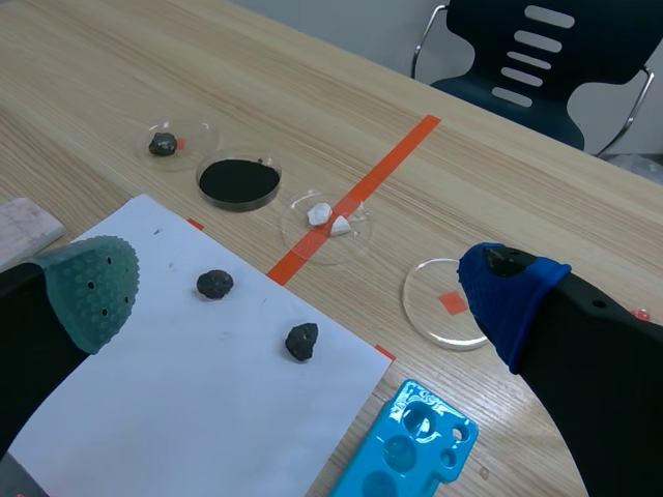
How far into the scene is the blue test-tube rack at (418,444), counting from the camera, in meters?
In this image, the depth of the blue test-tube rack at (418,444) is roughly 0.223 m.
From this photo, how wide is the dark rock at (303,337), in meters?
From the image, the width of the dark rock at (303,337) is estimated at 0.022 m.
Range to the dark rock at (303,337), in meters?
The camera is separated from the dark rock at (303,337) by 0.314 m.
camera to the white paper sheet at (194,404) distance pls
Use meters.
The distance between the lens and the white paper sheet at (194,404) is 0.295 m.
